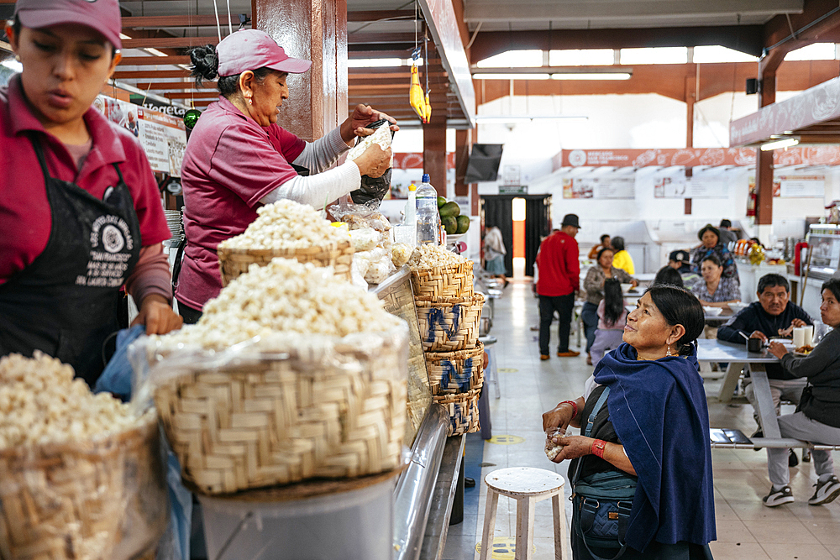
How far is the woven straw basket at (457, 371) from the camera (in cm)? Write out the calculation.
Opposite edges: (428, 376), (482, 365)
Actual span ≈ 22.6 cm
Span in pixels = √((482 - 428)² + (376 - 365)²) = 55 px
Focal length ≈ 630 px
Depth = focal length × actual span / span in pixels = 630 × 22.6 / 55 = 258.9 cm
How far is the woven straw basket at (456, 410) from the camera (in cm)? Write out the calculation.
Opposite edges: (432, 397), (478, 397)
Actual span ≈ 18.8 cm
Span in pixels = 478 - 432 = 46 px
Depth = focal length × actual span / span in pixels = 630 × 18.8 / 46 = 257.5 cm
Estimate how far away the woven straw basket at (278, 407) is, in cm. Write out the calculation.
Opposite edges: (157, 412), (407, 380)
Actual span ≈ 34.2 cm
Span in pixels = √((407 - 157)² + (412 - 380)²) = 252 px
Depth = focal length × actual span / span in pixels = 630 × 34.2 / 252 = 85.5 cm
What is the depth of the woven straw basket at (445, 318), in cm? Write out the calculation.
Opposite edges: (415, 300), (484, 300)
Actual span ≈ 27.7 cm
Span in pixels = 484 - 415 = 69 px
Depth = focal length × actual span / span in pixels = 630 × 27.7 / 69 = 252.9 cm
